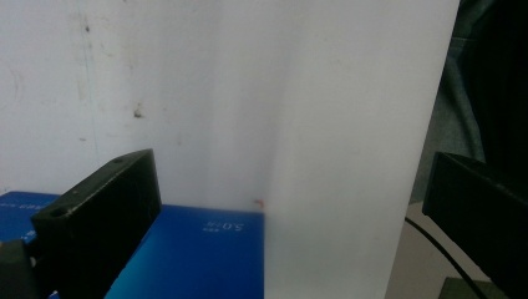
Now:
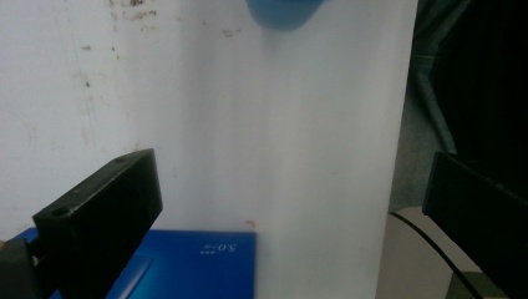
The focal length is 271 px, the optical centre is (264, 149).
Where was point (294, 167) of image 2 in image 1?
[313, 142]
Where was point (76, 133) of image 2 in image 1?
[70, 86]
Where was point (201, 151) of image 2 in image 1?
[210, 116]
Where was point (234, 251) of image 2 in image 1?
[241, 230]
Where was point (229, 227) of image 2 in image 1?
[235, 205]
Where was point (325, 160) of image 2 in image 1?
[348, 136]
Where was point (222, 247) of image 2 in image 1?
[227, 225]
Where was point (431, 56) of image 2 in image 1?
[463, 38]
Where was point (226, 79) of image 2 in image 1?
[245, 34]
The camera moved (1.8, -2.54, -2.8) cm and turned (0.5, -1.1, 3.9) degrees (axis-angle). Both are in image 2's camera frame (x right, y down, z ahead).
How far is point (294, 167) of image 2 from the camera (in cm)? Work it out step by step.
Match in image 1: (313, 142)
Lens distortion: small
Corrected for the turn = (313, 142) rotated by (-0.5, 1.1, -3.9) degrees = (318, 141)
Shift in y = 141 - 167 = -26 px
Pixels from centre = 141 - 149 = -8 px
Depth = (focal length · move down - pixels from centre · move ahead) / shift = (271 · (-2.54) - (-8) · (-2.8)) / (-26) = (-688.34 - 22.4) / (-26) = -710.74 / (-26) = 27.3 cm
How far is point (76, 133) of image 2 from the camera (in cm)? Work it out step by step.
Match in image 1: (70, 86)
Lens distortion: small
Corrected for the turn = (70, 86) rotated by (-0.5, 1.1, -3.9) degrees = (74, 102)
Shift in y = 102 - 133 = -31 px
Pixels from centre = 102 - 149 = -47 px
Depth = (focal length · move down - pixels from centre · move ahead) / shift = (271 · (-2.54) - (-47) · (-2.8)) / (-31) = (-688.34 - 131.6) / (-31) = -819.94 / (-31) = 26.4 cm
